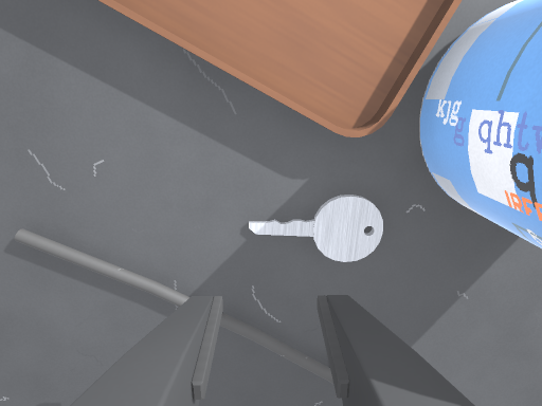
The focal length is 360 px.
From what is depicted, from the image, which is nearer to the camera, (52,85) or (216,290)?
(52,85)

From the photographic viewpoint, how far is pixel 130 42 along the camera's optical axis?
0.121m

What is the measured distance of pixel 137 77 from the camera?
12.4cm

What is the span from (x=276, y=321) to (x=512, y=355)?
0.107 meters

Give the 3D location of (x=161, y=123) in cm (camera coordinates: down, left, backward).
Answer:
(-2.9, 3.9, -12.9)

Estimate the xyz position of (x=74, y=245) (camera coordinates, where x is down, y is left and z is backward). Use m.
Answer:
(0.017, 0.077, -0.141)

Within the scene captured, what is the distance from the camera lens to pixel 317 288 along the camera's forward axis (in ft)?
0.489

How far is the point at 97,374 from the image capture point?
15.9cm

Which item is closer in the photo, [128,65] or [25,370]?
[128,65]

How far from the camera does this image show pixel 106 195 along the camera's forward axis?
5.34 inches

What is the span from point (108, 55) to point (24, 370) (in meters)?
0.139

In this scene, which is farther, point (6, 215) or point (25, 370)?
point (25, 370)

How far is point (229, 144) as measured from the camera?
0.430 ft

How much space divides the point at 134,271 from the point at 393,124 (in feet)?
0.376

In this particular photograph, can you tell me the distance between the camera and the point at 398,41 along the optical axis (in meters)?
0.120

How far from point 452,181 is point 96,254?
13.3 cm

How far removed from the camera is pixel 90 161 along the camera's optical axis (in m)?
0.132

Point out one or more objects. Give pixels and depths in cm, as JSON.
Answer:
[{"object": "key", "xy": [335, 227], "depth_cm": 13.8}]
